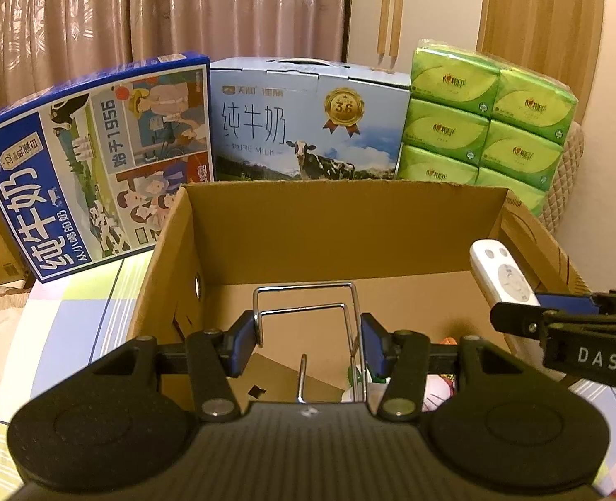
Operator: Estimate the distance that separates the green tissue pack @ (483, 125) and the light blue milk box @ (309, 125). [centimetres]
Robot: 26.2
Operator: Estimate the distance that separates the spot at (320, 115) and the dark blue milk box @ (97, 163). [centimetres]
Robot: 25.8
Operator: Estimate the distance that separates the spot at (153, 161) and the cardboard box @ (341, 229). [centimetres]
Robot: 21.5
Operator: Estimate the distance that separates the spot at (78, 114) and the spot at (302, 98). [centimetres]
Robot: 25.0
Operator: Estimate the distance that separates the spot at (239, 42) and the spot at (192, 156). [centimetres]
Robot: 99.7
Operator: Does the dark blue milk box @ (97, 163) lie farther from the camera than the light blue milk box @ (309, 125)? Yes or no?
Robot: no
